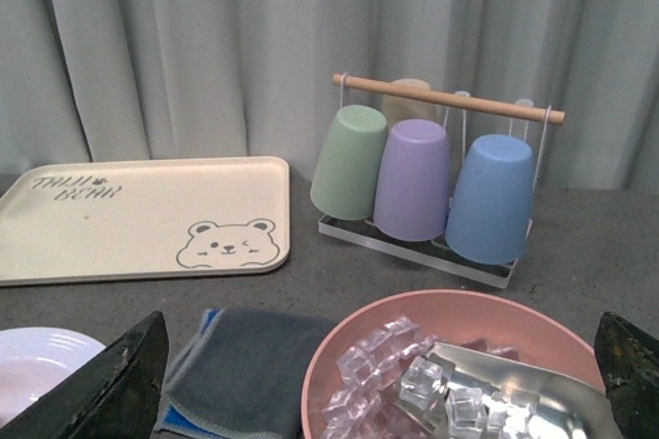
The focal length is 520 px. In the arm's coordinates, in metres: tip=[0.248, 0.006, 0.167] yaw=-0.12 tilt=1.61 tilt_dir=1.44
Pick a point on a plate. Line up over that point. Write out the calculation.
Plate: pixel (5, 368)
Going straight down, the gripper lands: below the picture
Offset right in the picture ~ -0.286 m
Offset up in the picture ~ 0.244 m
Picture right, in the arm's axes = (cos(yaw), sin(yaw)) = (cos(-0.12), sin(-0.12)) = (0.993, -0.120)
Picture up, in the arm's axes = (-sin(yaw), cos(yaw)) = (0.120, 0.993)
Move = offset right * picture right + offset up * picture up = -0.286 * (0.993, -0.120) + 0.244 * (0.120, 0.993) = (-0.255, 0.277) m
Target = tip + move = (0.248, 0.006) + (-0.255, 0.277) = (-0.007, 0.283) m
Length of the move = sqrt((-0.255)**2 + 0.277**2) = 0.377 m
Lined up already (within 0.02 m)? 0.377 >= 0.02, so no
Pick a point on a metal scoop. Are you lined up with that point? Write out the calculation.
Metal scoop: pixel (573, 405)
Going straight down, the gripper lands: below the picture
Offset right in the picture ~ 0.131 m
Offset up in the picture ~ 0.138 m
Picture right, in the arm's axes = (cos(yaw), sin(yaw)) = (cos(-0.12), sin(-0.12)) = (0.993, -0.120)
Picture up, in the arm's axes = (-sin(yaw), cos(yaw)) = (0.120, 0.993)
Move = offset right * picture right + offset up * picture up = 0.131 * (0.993, -0.120) + 0.138 * (0.120, 0.993) = (0.147, 0.121) m
Target = tip + move = (0.248, 0.006) + (0.147, 0.121) = (0.395, 0.127) m
Length of the move = sqrt(0.147**2 + 0.121**2) = 0.190 m
Lined up (within 0.02 m)? 0.190 >= 0.02, so no
